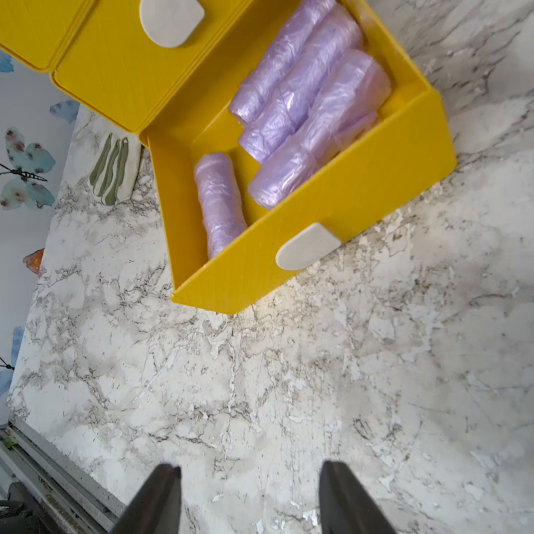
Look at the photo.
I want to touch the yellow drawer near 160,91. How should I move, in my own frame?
left: 0.066 m / up: 0.103 m / forward: 0.241 m
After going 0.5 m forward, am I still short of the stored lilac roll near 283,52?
no
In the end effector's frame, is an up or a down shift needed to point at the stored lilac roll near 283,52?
up
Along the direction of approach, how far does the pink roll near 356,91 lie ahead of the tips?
0.176 m
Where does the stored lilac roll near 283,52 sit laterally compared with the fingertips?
right: 0.030 m
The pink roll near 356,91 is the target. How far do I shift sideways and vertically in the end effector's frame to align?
right: 0.070 m / up: 0.100 m
